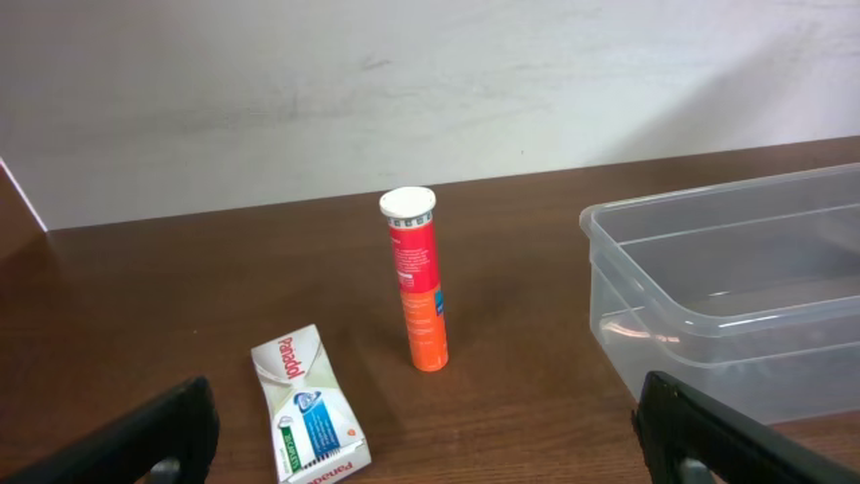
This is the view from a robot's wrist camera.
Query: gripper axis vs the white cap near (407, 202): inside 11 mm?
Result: Nope
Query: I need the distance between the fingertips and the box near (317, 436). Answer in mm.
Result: About 184 mm
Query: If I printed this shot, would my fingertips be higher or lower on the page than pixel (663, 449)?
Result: Higher
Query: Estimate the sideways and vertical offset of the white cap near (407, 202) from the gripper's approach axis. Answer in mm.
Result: Left by 14 mm / down by 23 mm
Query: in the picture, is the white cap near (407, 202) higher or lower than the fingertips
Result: Higher
